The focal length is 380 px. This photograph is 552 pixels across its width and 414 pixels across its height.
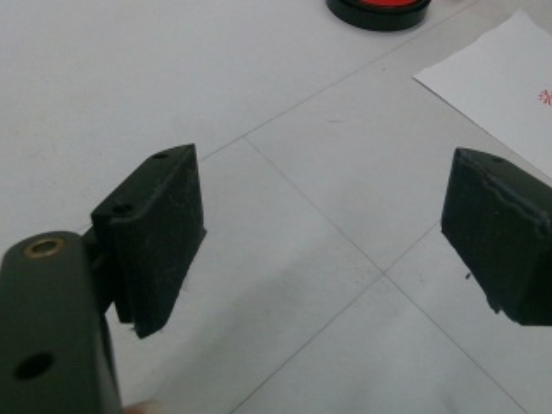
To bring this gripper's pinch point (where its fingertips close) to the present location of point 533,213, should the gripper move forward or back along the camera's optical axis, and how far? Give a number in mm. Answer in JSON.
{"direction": "back", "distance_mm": 35}

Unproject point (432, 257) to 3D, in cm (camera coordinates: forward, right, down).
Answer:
(15.0, 6.4, 2.1)

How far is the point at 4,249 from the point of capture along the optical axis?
0.151m

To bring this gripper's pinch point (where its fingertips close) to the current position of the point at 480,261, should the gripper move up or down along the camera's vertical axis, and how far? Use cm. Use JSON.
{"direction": "down", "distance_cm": 1.8}

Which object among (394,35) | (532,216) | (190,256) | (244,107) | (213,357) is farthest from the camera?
(394,35)

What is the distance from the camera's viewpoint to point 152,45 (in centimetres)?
22.0

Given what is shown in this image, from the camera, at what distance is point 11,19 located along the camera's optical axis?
230mm

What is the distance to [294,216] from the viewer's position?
160 mm

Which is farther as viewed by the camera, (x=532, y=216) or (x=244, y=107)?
(x=244, y=107)

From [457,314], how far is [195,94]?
162mm

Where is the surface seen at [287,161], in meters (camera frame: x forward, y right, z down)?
(0.176, 0.006, -0.021)

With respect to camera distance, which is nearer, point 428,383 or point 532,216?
point 532,216

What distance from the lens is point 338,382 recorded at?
12.5cm

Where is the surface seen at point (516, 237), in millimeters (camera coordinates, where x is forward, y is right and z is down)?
(77, 51, 6)

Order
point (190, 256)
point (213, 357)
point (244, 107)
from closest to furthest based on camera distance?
point (190, 256)
point (213, 357)
point (244, 107)

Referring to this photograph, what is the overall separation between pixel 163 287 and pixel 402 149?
5.39 inches

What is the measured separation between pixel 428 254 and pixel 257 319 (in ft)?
0.243

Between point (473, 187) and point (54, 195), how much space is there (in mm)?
161

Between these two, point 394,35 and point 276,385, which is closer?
point 276,385

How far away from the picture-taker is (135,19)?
234 millimetres

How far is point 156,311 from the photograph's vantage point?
8.5cm

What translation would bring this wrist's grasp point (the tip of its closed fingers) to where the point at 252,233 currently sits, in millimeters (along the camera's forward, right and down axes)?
(48, -21, 16)

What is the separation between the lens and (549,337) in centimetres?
13.3

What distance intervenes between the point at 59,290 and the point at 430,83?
206 millimetres

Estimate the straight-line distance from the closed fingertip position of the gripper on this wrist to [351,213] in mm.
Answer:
58

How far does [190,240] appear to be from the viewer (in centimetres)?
10.5
